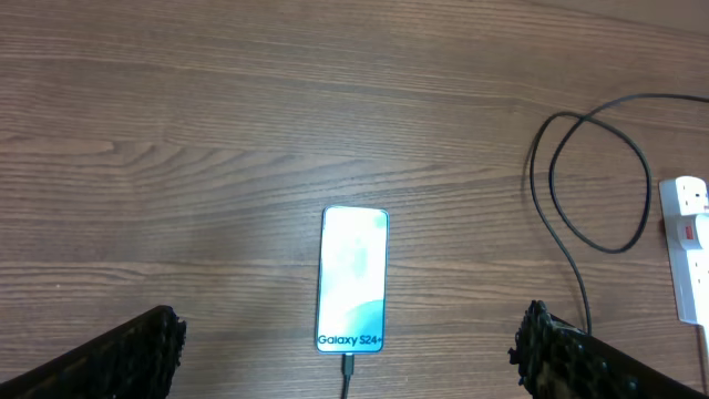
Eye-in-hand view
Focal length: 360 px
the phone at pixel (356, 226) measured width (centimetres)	7.4
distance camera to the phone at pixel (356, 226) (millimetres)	410
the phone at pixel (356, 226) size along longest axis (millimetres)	159
